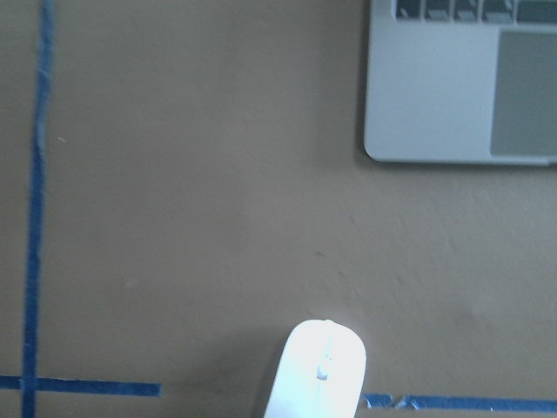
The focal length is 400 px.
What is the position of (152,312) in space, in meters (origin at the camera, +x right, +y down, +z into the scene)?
(-0.088, 0.070, 0.281)

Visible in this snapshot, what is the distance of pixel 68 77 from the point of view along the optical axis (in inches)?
10.49

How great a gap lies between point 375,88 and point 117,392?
0.902ft

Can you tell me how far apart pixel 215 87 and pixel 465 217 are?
19.3 cm

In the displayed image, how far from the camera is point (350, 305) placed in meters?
0.285

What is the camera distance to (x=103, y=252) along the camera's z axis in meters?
0.277

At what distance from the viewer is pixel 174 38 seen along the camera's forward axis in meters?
0.266

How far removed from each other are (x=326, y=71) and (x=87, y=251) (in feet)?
0.664

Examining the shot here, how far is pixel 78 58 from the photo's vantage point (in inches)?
10.46

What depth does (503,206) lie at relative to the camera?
282mm

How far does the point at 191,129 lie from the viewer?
27.1 cm

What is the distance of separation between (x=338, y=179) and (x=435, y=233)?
78 mm

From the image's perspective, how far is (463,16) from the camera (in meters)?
0.263

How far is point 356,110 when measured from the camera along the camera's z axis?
27.3 cm

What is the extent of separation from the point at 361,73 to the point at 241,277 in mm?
160

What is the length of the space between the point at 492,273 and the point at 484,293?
0.016 meters

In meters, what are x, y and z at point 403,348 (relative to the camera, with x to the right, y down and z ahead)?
(0.089, 0.098, 0.288)

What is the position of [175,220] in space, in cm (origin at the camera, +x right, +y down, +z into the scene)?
(-7.1, 0.6, 27.6)
